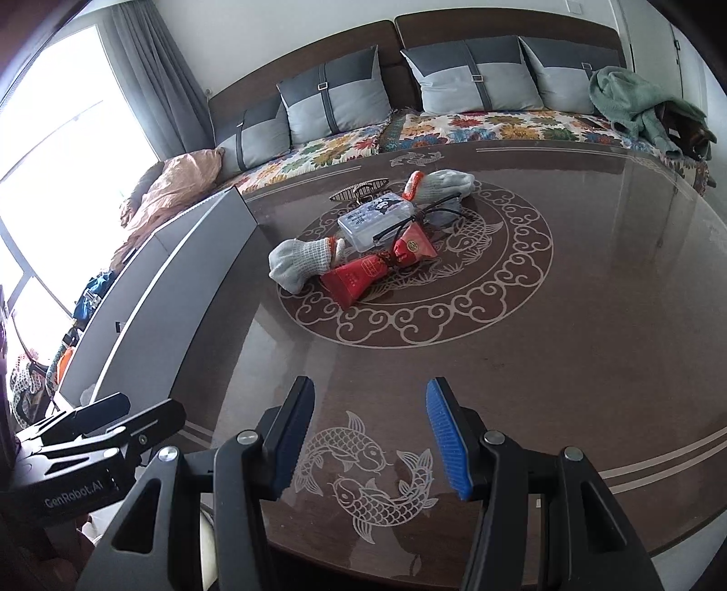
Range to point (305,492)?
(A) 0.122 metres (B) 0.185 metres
(B) 0.185 metres
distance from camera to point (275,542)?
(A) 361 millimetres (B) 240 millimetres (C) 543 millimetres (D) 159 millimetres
(D) 159 millimetres
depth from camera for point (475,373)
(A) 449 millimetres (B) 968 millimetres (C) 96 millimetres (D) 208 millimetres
(D) 208 millimetres
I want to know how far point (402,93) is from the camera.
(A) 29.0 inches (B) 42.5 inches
(B) 42.5 inches
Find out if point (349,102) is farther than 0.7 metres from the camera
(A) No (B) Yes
(B) Yes
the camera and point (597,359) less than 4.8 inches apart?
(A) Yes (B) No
(B) No
